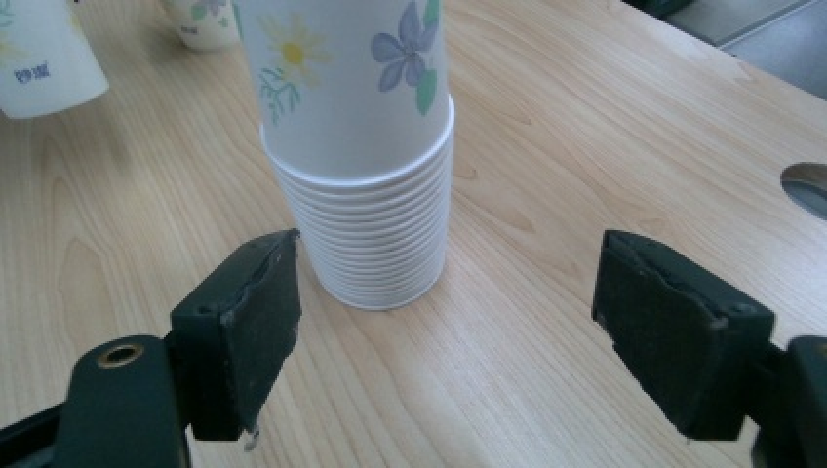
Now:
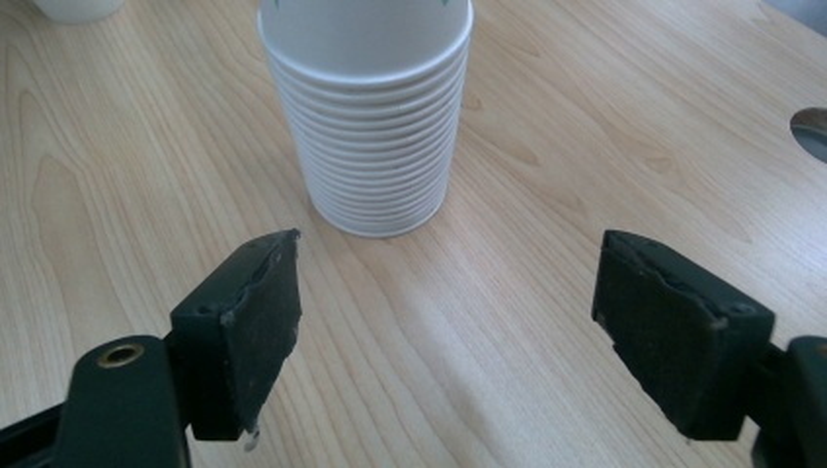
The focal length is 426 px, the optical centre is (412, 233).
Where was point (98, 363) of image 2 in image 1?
on the gripper
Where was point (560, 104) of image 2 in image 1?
[553, 170]
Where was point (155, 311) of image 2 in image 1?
hidden
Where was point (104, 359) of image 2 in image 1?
on the gripper
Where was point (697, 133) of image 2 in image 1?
[688, 193]
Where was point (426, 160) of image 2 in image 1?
[420, 241]
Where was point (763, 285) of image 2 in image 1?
hidden
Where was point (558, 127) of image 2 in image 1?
[552, 193]
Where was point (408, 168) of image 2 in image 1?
[403, 249]
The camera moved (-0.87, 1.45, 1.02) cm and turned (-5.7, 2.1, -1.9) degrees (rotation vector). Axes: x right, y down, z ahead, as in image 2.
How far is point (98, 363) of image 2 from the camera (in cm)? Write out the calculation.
Match in image 1: it moves with the camera, so can't triangulate
Estimated depth ≈ 6.1 cm
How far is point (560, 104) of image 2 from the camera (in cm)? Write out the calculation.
Match in image 1: (553, 170)
Lens distortion: small
Without the rotation = (553, 170) rotated by (5.7, -2.1, 1.9) degrees = (541, 131)
Shift in y = 131 - 104 = 27 px
Pixels from centre = 131 - 233 = -102 px
Depth = (focal length × move down - pixels from centre × move ahead) / shift = (426 × 1.45 - (-102) × 1.02) / 27 = (617.7 - (-104.04)) / 27 = 721.74 / 27 = 26.7 cm
